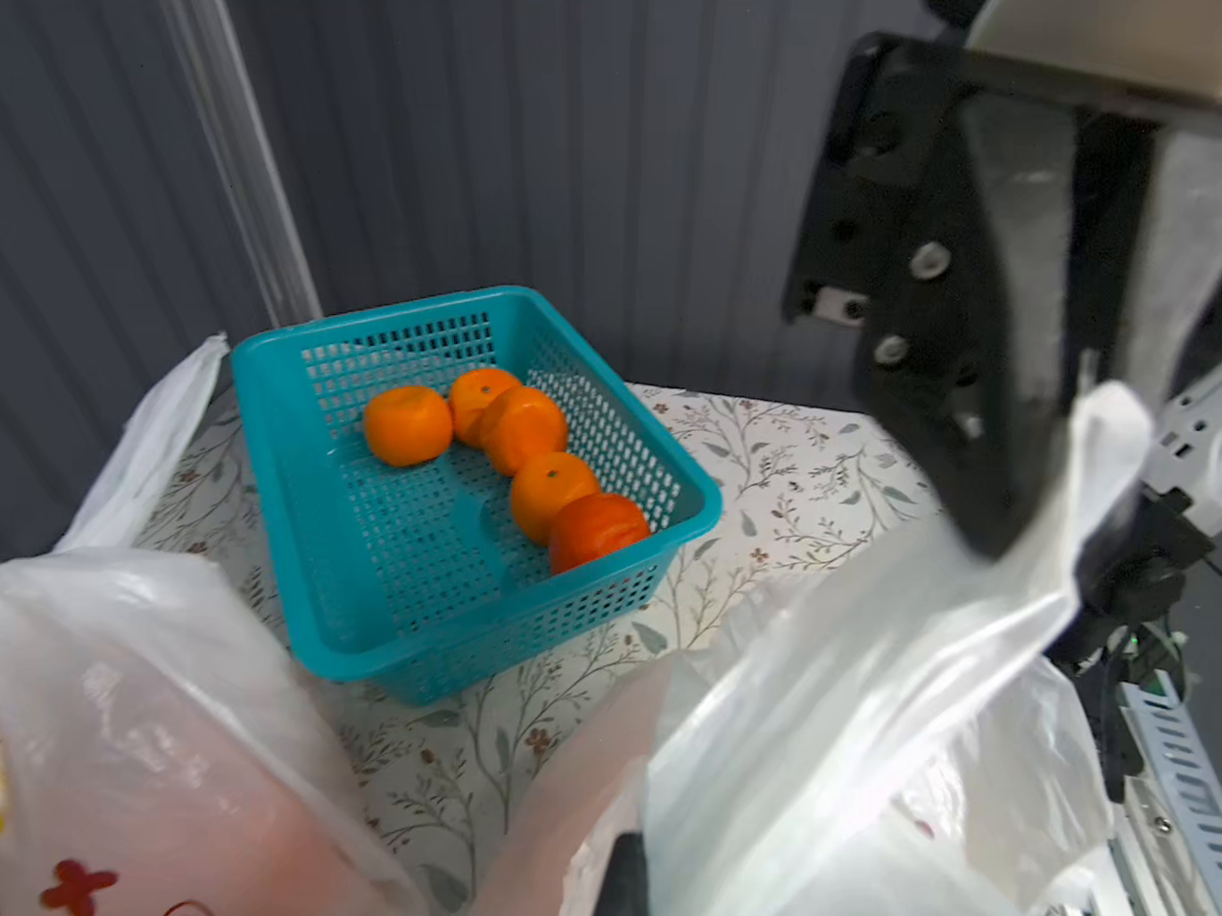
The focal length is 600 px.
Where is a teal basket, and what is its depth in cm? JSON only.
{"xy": [420, 593], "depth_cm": 45.5}
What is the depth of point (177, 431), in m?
0.329
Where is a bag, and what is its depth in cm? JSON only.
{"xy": [86, 853], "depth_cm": 22.5}
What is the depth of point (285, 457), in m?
0.427
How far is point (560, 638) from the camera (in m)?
0.422
